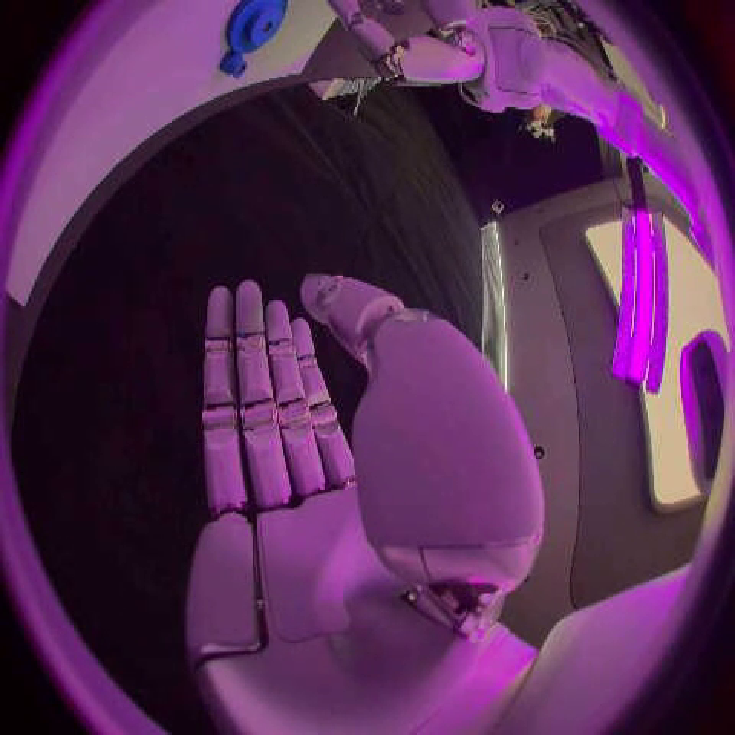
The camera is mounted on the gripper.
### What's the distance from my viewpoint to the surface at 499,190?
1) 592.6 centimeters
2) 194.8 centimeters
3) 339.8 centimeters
2

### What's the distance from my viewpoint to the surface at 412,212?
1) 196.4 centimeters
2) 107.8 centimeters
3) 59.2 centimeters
2

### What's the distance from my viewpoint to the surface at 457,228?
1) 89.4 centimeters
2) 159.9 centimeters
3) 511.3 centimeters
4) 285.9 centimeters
2

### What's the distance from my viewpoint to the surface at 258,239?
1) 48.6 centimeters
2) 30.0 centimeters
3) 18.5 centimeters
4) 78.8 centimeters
1

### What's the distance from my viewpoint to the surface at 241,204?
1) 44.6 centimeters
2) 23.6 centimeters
1

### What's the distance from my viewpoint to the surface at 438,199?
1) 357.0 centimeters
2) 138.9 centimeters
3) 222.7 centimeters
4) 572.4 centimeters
2

